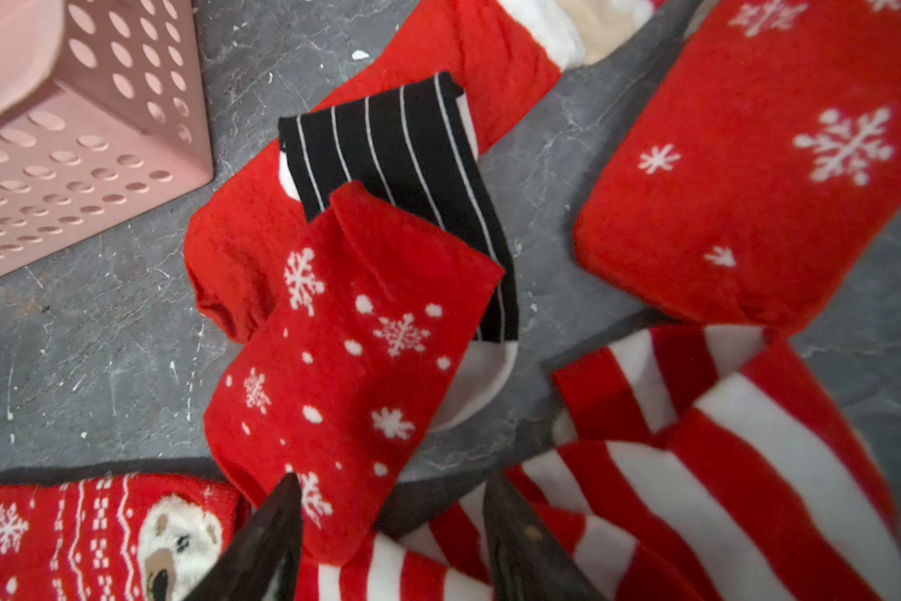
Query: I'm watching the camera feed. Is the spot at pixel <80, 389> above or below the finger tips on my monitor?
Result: above
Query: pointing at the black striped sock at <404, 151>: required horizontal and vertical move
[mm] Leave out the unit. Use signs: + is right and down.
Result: [+1, -73]
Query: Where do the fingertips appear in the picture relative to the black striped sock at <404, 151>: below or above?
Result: below
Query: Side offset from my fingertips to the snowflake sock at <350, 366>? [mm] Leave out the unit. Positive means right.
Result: -16
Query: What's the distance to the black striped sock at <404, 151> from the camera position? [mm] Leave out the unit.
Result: 134
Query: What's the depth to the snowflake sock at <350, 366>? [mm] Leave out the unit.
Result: 111
